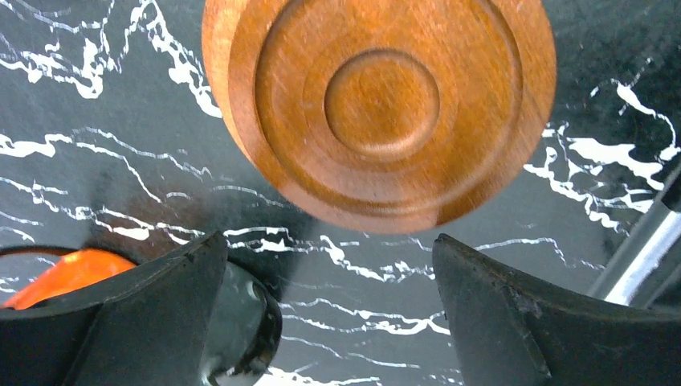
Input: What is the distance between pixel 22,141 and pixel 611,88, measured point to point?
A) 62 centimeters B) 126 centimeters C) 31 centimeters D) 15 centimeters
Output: C)
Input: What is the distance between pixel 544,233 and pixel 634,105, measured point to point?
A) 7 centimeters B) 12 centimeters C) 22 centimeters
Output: A)
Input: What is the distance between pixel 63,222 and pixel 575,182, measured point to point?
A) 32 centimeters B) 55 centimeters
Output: A)
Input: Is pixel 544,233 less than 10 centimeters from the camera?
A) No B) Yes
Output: A)
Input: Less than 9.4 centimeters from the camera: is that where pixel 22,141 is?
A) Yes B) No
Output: B)
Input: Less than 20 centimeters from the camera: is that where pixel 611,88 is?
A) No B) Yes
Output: B)
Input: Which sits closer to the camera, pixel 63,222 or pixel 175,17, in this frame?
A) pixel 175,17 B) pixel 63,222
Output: A)
